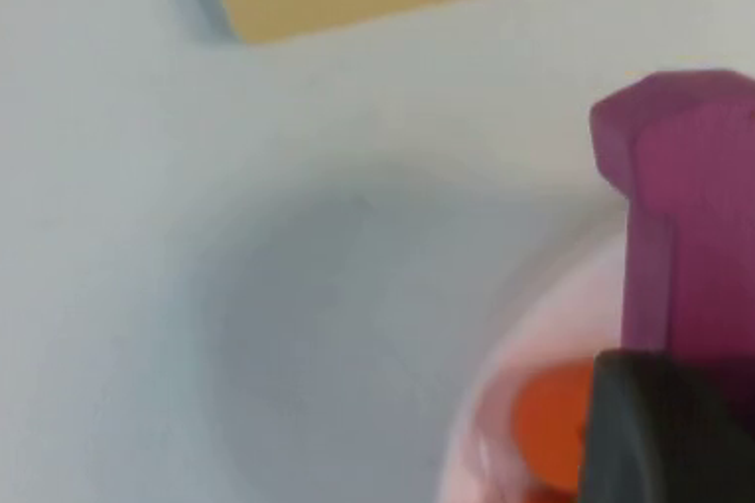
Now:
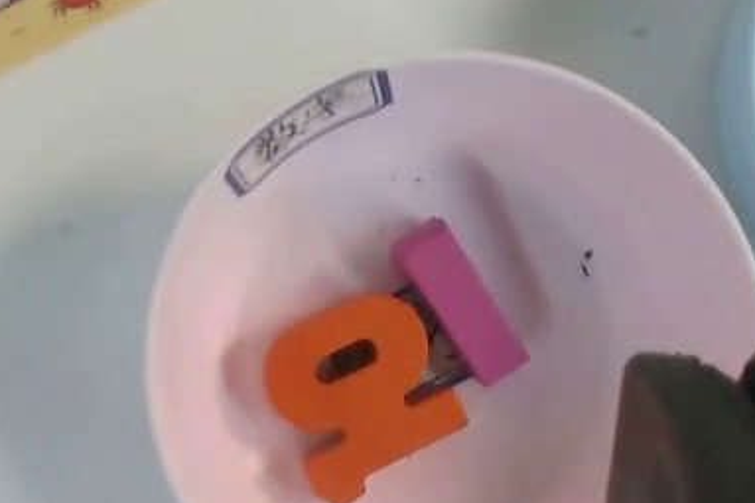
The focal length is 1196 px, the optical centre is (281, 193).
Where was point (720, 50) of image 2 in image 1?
out of view
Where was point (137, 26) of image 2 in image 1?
[512, 7]
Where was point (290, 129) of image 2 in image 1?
hidden
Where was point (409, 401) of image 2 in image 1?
hidden
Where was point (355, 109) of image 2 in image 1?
out of view
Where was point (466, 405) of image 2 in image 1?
hidden
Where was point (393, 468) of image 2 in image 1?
out of view
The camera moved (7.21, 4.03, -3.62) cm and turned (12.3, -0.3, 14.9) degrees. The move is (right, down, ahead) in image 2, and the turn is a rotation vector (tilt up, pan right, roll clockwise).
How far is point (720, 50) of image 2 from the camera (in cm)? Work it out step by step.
In image 1: out of view, so can't triangulate
Depth ≈ 26.2 cm
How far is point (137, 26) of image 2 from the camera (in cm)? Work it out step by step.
In image 1: (512, 7)
Lens distortion: small
Corrected for the turn = (512, 7) rotated by (-12.3, 0.3, -14.9) degrees = (493, 209)
Parallax in x = 493 - 137 = 356 px
Pixels from centre = 493 - 281 = 212 px
Depth = (focal length * move right - pixels from centre * move ahead) / parallax = (1196 * 7.21 - 212 * (-3.62)) / 356 = (8623.16 - (-767.44)) / 356 = 9390.6 / 356 = 26.4 cm
